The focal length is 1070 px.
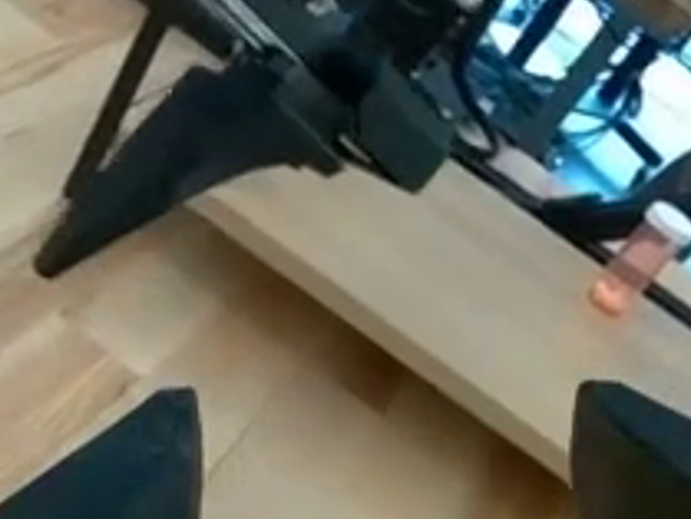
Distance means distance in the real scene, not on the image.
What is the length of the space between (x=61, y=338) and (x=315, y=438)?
0.112 meters

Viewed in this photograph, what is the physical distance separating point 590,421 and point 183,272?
395mm

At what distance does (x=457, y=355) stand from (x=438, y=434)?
1.88 inches

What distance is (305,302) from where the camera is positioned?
1.698 ft

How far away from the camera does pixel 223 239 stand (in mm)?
522

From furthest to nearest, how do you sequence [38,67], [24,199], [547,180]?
1. [547,180]
2. [38,67]
3. [24,199]

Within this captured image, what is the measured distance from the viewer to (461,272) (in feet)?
1.722

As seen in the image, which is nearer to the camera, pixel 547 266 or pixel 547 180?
pixel 547 266

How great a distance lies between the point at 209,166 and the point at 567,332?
0.313m

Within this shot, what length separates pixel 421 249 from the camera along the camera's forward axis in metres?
0.522

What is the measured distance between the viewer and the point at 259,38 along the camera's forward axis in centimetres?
27.1

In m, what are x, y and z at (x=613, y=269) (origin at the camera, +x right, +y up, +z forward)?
(0.142, -0.005, 0.580)

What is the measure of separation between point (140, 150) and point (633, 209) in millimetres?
424

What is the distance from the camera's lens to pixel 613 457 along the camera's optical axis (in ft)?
0.315

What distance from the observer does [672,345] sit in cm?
58.7

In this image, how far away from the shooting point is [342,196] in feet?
1.710

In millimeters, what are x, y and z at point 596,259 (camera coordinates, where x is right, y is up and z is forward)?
(146, 0, 637)

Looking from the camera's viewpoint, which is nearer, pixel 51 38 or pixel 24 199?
pixel 24 199

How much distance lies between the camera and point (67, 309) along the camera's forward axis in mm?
426

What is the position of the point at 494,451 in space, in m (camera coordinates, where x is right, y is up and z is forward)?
(0.069, -0.090, 0.509)

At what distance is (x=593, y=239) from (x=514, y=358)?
173 mm

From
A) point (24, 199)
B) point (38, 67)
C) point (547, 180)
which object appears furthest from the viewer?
point (547, 180)

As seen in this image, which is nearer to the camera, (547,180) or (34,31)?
(34,31)
